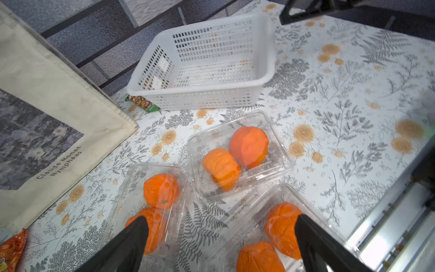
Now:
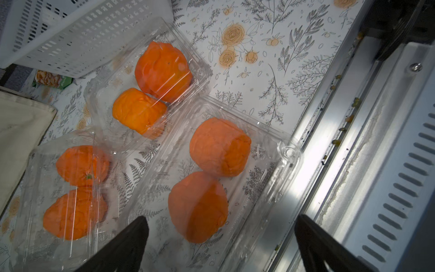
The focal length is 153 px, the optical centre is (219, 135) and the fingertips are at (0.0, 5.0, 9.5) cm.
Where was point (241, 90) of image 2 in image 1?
[305, 181]
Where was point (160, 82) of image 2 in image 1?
[252, 158]
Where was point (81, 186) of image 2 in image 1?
[158, 208]
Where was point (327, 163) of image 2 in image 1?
out of view
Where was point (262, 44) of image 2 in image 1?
[327, 150]
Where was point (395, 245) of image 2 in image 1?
out of view
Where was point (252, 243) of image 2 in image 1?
out of view
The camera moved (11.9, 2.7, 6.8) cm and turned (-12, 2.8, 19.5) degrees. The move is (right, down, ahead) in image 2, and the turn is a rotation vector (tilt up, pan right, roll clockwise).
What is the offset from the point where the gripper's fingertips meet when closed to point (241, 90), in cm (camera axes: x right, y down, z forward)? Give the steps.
Same point in image 1: (305, 181)
Lens distortion: small
Without the rotation = (305, 181) rotated by (12, -2.8, -19.5) degrees = (299, 119)
Shift in x = 299 - 241 = 58 px
Pixels from centre = 299 - 219 = 80 px
Depth = (focal length · move right - pixels from centre · move ahead) / shift = (153 · 11.9 - 80 · 6.8) / 58 = (1820.7 - 544) / 58 = 1276.7 / 58 = 22.0 cm
Right of the camera ≈ 3.1 cm
Down from the camera ≈ -6.0 cm
From the fingertips = (right, down, depth) - fingertips = (3.1, -6.0, 22.0) - (0.0, 5.0, 9.5) = (3.1, -11.0, 12.5) cm
Between the fingers? no
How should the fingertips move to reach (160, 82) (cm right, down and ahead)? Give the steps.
Same point in image 1: (252, 158)
Lens distortion: small
Without the rotation = (252, 158) rotated by (12, -2.8, -19.5) degrees = (245, 115)
Shift in x = 245 - 160 = 85 px
Pixels from centre = 245 - 219 = 26 px
Depth = (focal length · move right - pixels from centre · move ahead) / shift = (153 · 11.9 - 26 · 6.8) / 85 = (1820.7 - 176.8) / 85 = 1643.9 / 85 = 19.3 cm
Right of the camera ≈ -7.4 cm
Down from the camera ≈ -6.2 cm
From the fingertips = (right, down, depth) - fingertips = (-7.4, -6.2, 19.3) - (0.0, 5.0, 9.5) = (-7.4, -11.2, 9.8) cm
Between the fingers? no
